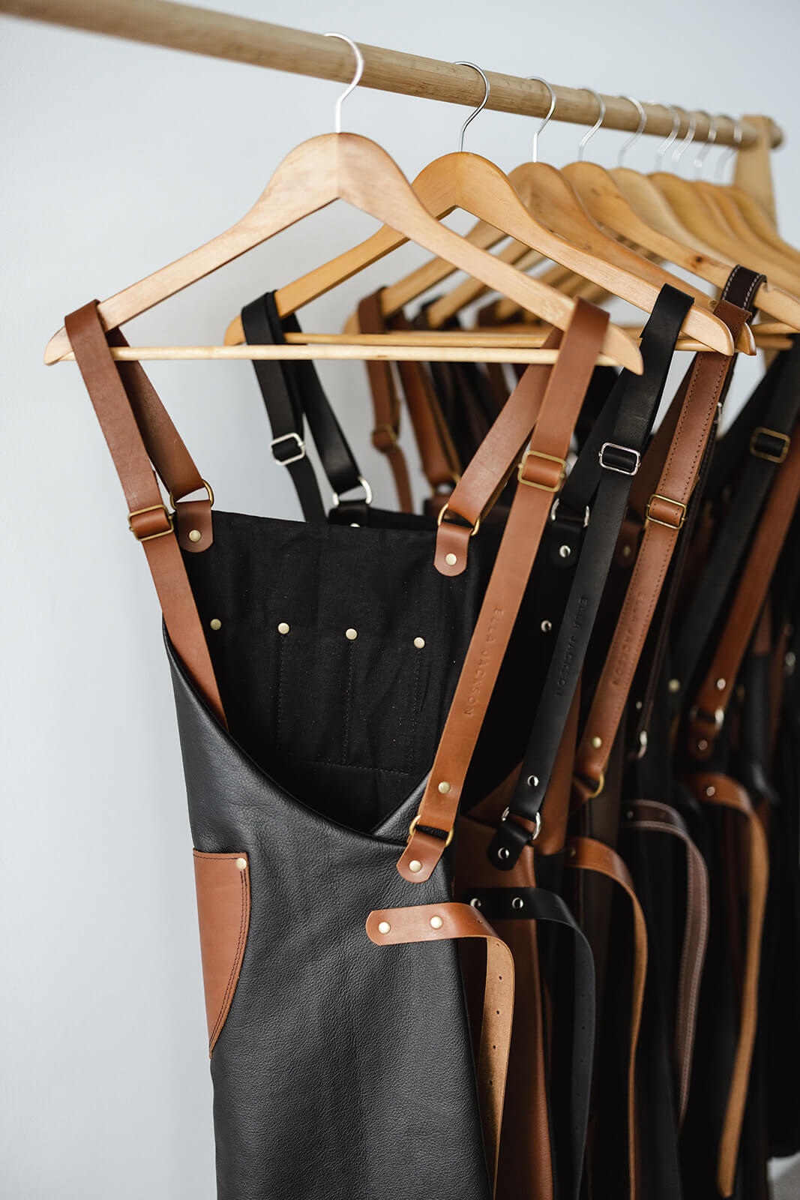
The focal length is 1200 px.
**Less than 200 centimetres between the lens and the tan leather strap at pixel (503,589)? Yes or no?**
Yes

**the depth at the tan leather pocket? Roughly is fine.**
About 92 centimetres

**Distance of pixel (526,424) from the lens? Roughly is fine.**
About 90 centimetres

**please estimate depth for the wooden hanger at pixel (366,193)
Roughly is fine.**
About 88 centimetres

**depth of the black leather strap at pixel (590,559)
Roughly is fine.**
About 95 centimetres

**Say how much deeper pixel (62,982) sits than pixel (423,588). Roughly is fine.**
About 23 centimetres

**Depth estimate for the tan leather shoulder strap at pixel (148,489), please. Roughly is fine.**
About 89 centimetres

